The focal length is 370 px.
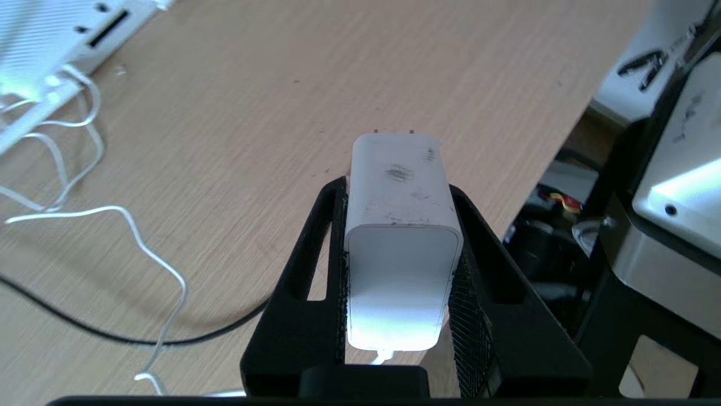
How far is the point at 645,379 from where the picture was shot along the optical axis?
1.028ft

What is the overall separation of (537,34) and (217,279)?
0.407 m

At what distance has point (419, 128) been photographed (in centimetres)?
36.0

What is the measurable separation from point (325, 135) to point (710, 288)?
38.0 centimetres

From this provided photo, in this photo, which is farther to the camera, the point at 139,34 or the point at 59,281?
the point at 139,34

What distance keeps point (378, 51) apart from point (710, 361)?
0.422 m

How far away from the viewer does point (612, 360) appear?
1.024 feet

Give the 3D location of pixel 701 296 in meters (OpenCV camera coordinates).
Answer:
(0.308, 0.079, 0.323)

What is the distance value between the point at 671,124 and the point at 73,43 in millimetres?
597

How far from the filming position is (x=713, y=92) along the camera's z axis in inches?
13.24

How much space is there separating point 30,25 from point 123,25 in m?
0.078

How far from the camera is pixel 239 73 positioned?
1.199 ft

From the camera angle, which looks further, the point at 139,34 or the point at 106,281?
the point at 139,34

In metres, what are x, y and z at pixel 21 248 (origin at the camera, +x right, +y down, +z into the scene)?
(-0.304, 0.036, 0.325)

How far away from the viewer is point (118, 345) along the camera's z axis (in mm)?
306

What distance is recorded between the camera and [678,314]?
31.8cm

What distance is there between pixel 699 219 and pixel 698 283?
59 millimetres

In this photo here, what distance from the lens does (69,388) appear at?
29.8 cm

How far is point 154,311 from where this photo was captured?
0.314m

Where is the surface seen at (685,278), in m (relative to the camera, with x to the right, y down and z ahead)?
(0.296, 0.063, 0.325)

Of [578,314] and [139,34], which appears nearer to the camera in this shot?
[578,314]
